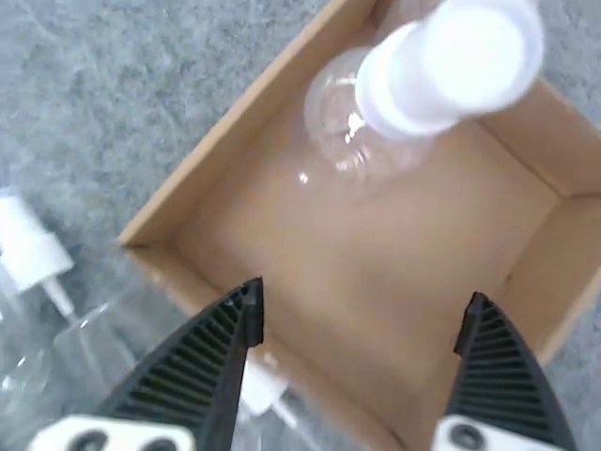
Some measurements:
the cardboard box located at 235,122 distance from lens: 17.8 cm.
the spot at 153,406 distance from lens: 8.3 cm.
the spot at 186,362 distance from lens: 9.5 cm.
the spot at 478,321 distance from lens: 11.0 cm.
